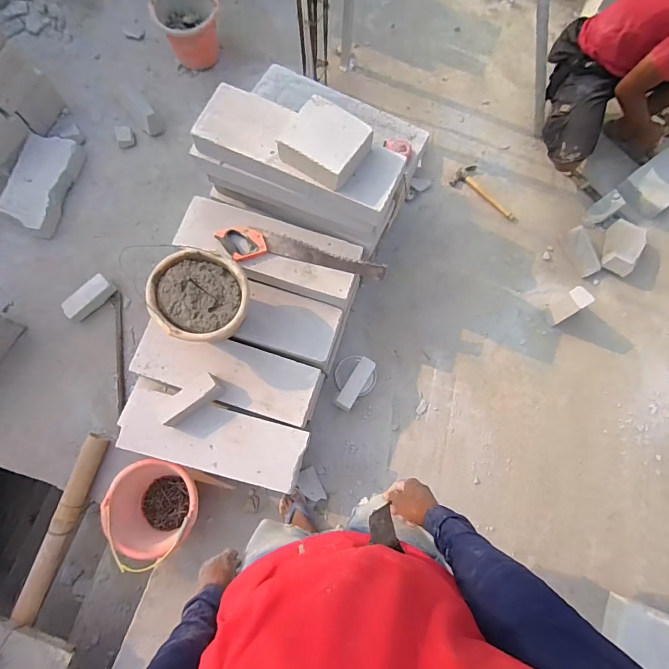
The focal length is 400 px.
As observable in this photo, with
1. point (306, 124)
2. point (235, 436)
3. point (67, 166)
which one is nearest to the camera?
point (306, 124)

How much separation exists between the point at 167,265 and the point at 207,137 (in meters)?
0.37

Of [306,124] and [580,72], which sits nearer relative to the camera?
[306,124]

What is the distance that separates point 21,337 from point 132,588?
3.454 feet

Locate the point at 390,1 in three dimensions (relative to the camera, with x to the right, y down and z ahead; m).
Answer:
(0.250, -1.478, 1.951)

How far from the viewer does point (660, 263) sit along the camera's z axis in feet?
5.29

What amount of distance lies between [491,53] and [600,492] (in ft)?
6.13

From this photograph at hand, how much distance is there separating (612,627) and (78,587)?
6.696 ft

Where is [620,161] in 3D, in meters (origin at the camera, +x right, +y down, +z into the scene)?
(1.193, -0.711, 1.747)

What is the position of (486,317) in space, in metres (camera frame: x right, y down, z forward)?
(0.584, -0.058, 1.555)

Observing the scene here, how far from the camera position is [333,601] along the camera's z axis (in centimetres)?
35.2

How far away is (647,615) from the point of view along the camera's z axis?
119.4 cm

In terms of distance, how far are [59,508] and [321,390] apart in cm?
95.8

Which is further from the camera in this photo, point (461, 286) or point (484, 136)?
point (484, 136)

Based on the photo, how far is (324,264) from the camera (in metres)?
1.30

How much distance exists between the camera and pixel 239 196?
140.3cm

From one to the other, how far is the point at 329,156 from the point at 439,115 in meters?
1.00

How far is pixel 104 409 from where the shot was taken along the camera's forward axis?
144.6 cm

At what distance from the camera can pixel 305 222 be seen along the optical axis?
1322 mm

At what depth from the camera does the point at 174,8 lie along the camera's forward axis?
1744mm

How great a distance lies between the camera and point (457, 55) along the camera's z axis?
1.89m

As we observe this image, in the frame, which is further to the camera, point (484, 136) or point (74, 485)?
point (484, 136)

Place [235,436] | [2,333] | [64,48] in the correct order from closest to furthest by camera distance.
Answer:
[235,436] < [2,333] < [64,48]
